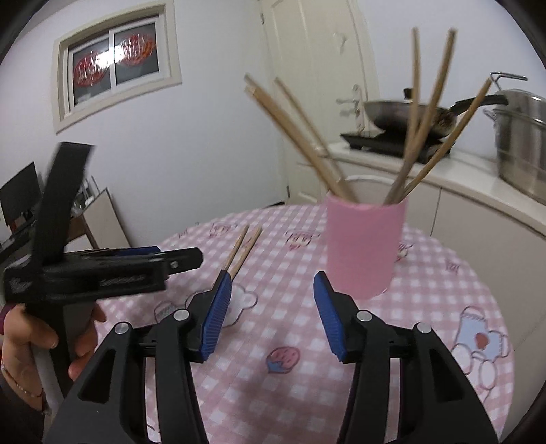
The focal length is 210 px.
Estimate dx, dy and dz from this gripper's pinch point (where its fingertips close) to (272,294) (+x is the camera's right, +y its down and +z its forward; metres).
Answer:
(0.000, 0.044, 0.102)

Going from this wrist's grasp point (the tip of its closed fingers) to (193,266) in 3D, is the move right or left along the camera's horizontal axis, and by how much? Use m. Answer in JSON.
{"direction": "left", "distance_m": 0.069}

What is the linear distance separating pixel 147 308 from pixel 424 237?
0.409 metres

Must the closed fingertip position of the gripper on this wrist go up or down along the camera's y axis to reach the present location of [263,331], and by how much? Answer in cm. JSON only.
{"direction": "down", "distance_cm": 6.9}

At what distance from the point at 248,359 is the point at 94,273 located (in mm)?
145

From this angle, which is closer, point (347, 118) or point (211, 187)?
point (347, 118)

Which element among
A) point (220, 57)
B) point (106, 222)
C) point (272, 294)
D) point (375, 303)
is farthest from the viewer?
point (220, 57)

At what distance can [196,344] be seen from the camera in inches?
2.53

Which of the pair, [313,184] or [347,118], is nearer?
[347,118]

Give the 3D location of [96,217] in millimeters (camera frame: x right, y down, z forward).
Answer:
(-927, -33, 832)

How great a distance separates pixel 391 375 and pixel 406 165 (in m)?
0.170

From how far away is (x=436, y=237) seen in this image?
35.2 cm

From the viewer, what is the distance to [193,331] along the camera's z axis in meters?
0.070

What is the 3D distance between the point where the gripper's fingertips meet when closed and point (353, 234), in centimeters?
8.5

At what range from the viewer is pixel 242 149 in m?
1.579

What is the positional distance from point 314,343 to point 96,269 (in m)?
0.180

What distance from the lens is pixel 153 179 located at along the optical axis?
4.372 feet

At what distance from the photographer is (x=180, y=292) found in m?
0.249

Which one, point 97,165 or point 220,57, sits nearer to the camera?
point 97,165

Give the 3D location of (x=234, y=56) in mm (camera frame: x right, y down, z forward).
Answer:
(-288, -1287, 1242)

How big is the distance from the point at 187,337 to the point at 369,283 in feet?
0.595

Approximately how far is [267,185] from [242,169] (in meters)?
0.278

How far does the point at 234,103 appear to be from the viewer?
1410mm

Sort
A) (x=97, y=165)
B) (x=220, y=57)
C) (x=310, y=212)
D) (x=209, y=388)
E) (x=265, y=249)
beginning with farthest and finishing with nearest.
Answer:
(x=220, y=57) > (x=97, y=165) > (x=310, y=212) > (x=265, y=249) > (x=209, y=388)

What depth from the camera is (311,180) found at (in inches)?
58.95

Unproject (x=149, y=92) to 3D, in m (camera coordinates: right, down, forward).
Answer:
(-0.853, -0.915, 1.082)

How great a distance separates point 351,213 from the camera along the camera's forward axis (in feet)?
0.535
